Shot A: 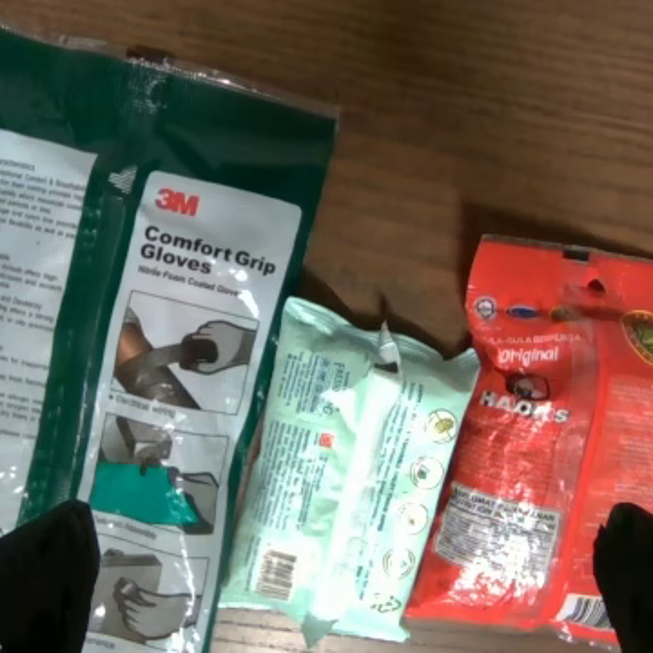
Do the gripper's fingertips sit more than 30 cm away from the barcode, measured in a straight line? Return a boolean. False
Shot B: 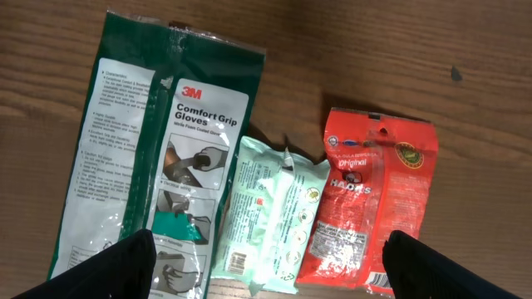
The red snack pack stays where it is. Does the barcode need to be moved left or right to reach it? right
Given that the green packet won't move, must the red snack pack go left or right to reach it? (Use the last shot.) left
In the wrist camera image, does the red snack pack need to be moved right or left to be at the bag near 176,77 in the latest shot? left
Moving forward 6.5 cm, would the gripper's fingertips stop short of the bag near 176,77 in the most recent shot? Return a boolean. True
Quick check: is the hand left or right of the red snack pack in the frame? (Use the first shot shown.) left
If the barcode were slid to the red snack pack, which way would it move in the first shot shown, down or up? up
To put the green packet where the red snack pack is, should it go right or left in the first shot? right
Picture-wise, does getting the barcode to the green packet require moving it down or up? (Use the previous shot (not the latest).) up
